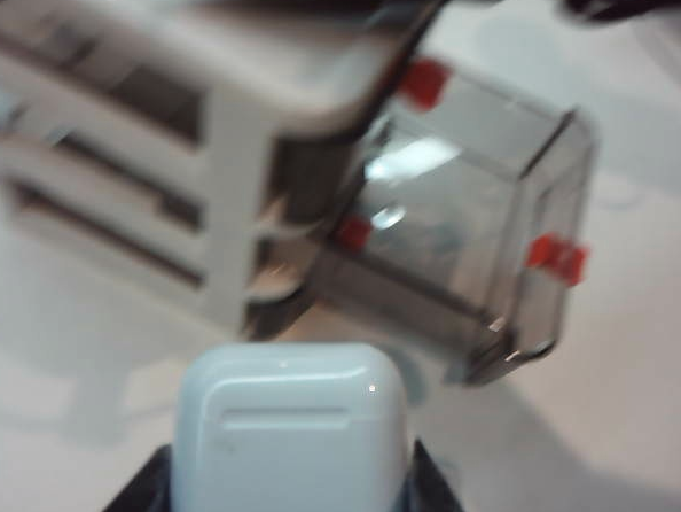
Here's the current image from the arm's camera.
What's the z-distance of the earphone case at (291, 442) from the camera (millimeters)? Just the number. 98
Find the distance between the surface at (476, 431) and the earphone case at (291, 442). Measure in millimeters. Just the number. 182
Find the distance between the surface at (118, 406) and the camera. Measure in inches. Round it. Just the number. 9
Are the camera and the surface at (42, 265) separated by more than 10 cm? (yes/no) Yes.
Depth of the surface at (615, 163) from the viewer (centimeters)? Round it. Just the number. 37
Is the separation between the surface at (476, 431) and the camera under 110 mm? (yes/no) No.
